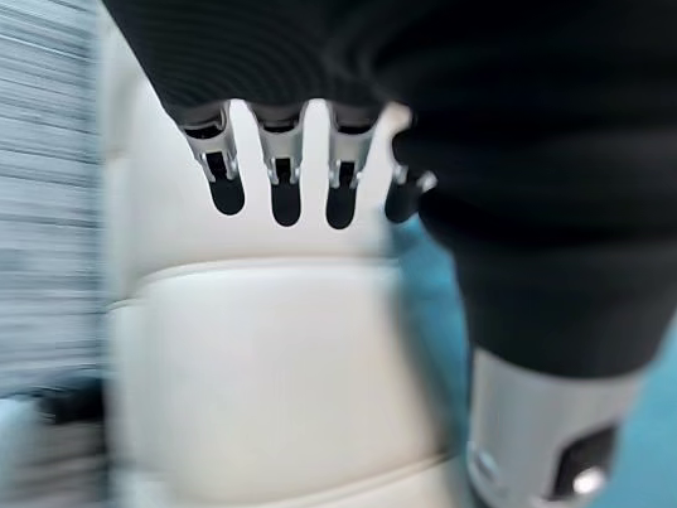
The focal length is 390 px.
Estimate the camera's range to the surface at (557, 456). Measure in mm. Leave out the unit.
65
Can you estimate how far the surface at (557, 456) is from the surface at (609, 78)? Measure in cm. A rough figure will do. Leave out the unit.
6
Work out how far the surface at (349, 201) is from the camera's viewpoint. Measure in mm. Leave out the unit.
171
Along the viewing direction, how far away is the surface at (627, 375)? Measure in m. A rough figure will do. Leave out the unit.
0.06
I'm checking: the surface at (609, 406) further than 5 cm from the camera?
Yep
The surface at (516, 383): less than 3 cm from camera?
Nope
